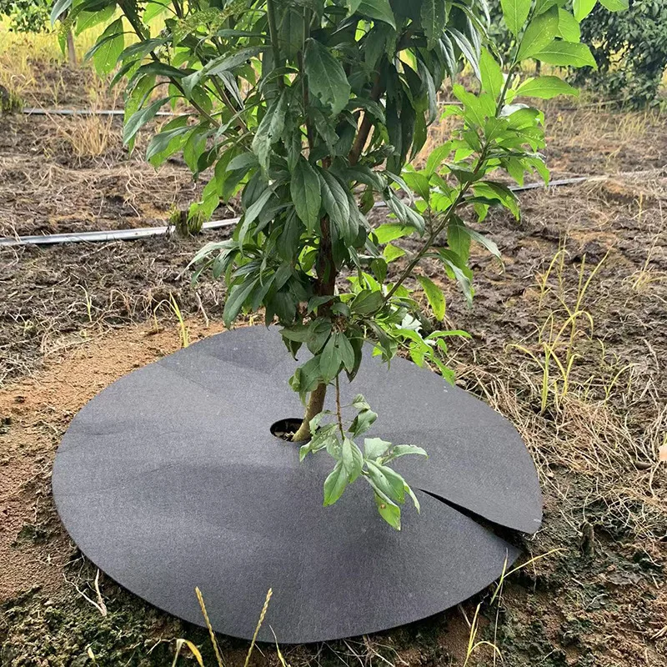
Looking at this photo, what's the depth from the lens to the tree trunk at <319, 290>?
1.47 m
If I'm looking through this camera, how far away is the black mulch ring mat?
1.53 m
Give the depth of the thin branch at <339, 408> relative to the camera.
1.49 m
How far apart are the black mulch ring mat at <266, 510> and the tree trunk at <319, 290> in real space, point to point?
0.37 m
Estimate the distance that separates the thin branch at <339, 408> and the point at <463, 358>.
0.71 m
